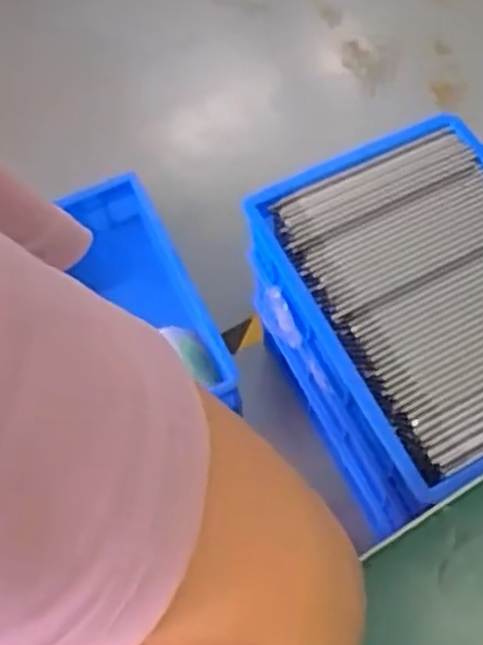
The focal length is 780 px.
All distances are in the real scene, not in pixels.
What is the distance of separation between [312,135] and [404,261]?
0.507m

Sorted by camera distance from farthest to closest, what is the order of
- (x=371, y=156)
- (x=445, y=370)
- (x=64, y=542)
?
1. (x=371, y=156)
2. (x=445, y=370)
3. (x=64, y=542)

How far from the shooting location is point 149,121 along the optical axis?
1.378m

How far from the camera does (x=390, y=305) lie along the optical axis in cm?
84.0

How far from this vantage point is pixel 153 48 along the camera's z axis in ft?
4.326

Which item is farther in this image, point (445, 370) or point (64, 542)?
point (445, 370)

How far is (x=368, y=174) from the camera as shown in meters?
0.889

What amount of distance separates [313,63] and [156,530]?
1240 millimetres

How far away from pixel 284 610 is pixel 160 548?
0.057 m

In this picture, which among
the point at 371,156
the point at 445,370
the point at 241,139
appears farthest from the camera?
the point at 241,139

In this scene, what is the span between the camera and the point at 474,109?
4.209 feet

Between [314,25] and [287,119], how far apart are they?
190mm

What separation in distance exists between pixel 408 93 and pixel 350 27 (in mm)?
160

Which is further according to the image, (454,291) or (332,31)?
(332,31)

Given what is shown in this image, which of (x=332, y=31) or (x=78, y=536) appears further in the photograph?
(x=332, y=31)

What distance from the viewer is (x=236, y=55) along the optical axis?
51.54 inches

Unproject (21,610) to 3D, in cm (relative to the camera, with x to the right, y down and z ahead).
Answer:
(-5.2, 6.8, 20.0)

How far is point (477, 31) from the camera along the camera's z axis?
1.369 m

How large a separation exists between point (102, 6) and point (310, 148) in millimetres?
443

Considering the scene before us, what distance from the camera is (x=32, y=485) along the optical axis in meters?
0.185

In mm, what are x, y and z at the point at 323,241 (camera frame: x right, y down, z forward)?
(93, -92, 868)

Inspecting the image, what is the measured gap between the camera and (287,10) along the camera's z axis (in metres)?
1.337

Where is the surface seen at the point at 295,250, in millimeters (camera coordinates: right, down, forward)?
(62, -82, 868)
